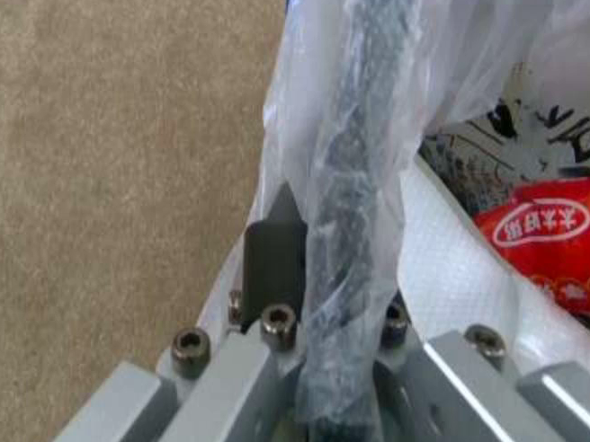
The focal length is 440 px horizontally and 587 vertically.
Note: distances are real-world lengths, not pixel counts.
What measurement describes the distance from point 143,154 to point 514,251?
35.6 cm

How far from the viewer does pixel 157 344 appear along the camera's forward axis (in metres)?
0.406

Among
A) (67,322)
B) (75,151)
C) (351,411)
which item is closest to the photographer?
(351,411)

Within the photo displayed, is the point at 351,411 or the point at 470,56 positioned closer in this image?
the point at 351,411

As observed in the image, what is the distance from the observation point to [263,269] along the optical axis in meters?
0.119

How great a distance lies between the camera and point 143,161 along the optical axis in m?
0.453

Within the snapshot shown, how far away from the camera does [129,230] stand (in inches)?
16.92

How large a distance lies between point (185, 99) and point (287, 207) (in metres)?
0.378

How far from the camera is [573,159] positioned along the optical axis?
0.227m

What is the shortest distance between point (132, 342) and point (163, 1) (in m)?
0.303

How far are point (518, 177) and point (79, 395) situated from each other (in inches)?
14.42

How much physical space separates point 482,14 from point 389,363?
128mm

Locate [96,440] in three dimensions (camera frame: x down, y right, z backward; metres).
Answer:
(0.027, -0.032, -0.070)

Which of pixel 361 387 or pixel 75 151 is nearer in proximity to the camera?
pixel 361 387

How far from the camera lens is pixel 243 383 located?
0.082m

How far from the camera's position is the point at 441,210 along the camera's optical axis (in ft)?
0.763

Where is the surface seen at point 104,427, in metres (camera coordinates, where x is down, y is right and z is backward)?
(0.026, -0.032, -0.072)

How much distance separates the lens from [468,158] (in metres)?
0.259

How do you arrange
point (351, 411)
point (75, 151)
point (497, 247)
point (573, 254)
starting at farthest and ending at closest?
point (75, 151) → point (497, 247) → point (573, 254) → point (351, 411)

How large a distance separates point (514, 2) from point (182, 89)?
0.372 meters

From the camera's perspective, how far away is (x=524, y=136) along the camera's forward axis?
235 mm

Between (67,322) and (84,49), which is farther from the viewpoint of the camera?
(84,49)

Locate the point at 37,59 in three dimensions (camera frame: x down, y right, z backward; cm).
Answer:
(-13.3, -28.2, -46.0)
